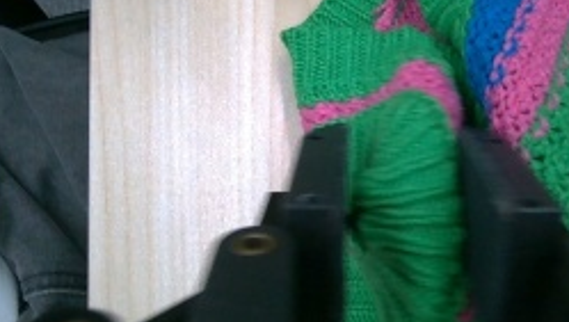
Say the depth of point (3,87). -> That's 11.7 in.
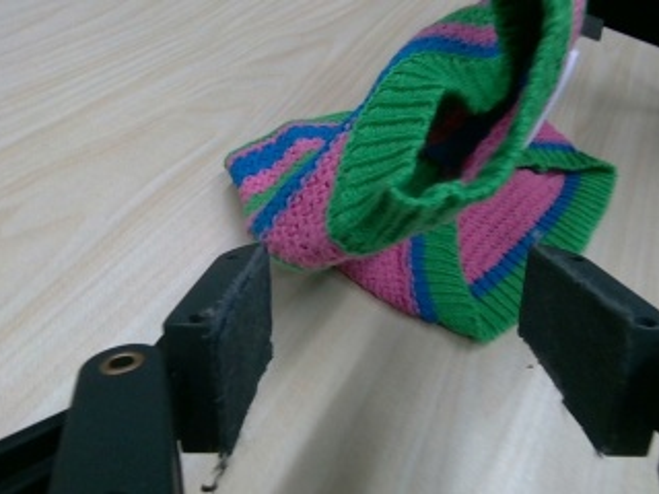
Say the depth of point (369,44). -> That's 11.8 in.
